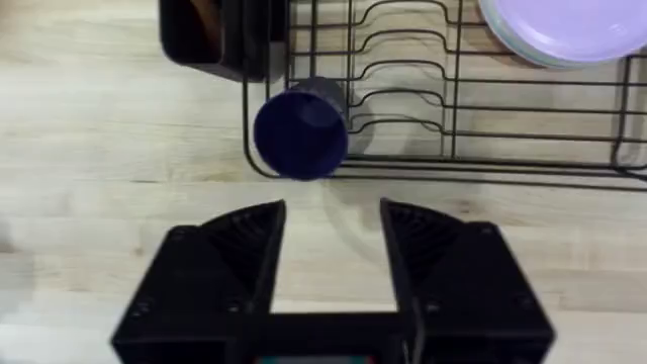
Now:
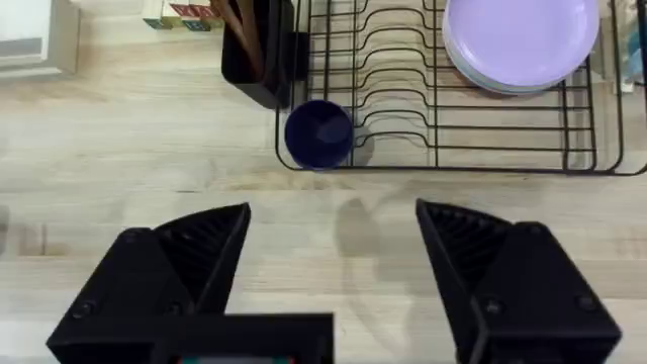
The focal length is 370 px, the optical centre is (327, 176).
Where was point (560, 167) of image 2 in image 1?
[607, 161]
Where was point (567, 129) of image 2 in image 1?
[624, 113]
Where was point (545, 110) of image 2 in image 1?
[599, 86]
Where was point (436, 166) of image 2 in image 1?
[450, 157]
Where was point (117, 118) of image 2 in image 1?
[48, 87]
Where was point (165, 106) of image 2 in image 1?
[106, 71]
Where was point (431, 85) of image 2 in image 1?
[452, 50]
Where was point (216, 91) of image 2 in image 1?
hidden
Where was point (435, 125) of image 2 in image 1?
[453, 106]
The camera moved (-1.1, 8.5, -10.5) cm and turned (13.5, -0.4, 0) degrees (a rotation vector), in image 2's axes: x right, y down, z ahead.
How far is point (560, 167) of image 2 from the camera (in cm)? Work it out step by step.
In image 1: (607, 161)
Lens distortion: small
Corrected for the turn = (607, 161) rotated by (-13.5, 0.4, 0) degrees = (616, 249)
Disparity in y = 249 - 167 = 82 px
Pixels from centre = 249 - 176 = 73 px
Depth = (focal length * move down - pixels from centre * move ahead) / disparity = (370 * 8.5 - 73 * (-10.5)) / 82 = (3145 - (-766.5)) / 82 = 3911.5 / 82 = 47.7 cm
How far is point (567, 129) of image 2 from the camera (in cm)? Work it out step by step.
In image 1: (624, 113)
Lens distortion: small
Corrected for the turn = (624, 113) rotated by (-13.5, 0.4, 0) degrees = (625, 201)
Disparity in y = 201 - 129 = 72 px
Pixels from centre = 201 - 176 = 25 px
Depth = (focal length * move down - pixels from centre * move ahead) / disparity = (370 * 8.5 - 25 * (-10.5)) / 72 = (3145 - (-262.5)) / 72 = 3407.5 / 72 = 47.3 cm
